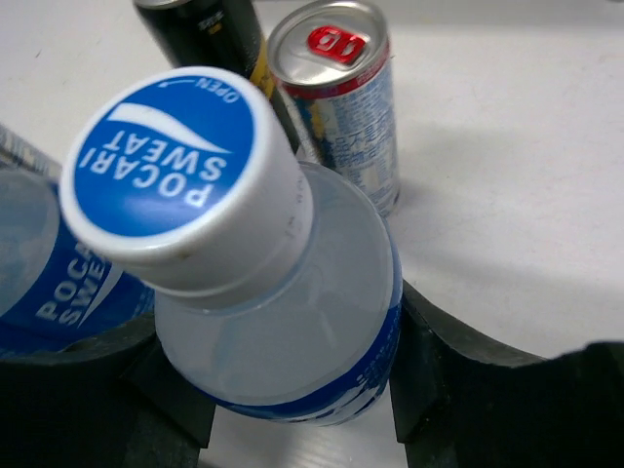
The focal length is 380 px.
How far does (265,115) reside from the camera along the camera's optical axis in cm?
5.5

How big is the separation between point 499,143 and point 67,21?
52.4cm

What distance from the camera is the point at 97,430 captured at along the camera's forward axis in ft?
0.21

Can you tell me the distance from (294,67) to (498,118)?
7.30 inches

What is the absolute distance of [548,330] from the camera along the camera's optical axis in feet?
0.71

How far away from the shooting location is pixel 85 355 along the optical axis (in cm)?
6.7

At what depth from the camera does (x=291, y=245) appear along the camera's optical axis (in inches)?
2.49

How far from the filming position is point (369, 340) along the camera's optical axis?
0.265 ft

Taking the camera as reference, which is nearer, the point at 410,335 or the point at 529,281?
the point at 410,335

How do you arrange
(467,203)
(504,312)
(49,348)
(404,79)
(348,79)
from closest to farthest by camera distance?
(49,348) → (348,79) → (504,312) → (467,203) → (404,79)

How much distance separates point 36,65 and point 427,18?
1.452 ft

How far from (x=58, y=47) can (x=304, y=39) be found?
1.454ft

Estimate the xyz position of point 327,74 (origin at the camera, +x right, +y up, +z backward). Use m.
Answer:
(0.003, 0.063, -0.152)

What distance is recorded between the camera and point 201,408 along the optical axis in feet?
0.36

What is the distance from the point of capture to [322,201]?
0.09 m

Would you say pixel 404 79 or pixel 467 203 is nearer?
pixel 467 203

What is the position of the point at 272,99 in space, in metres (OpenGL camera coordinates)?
(-0.030, 0.083, -0.240)
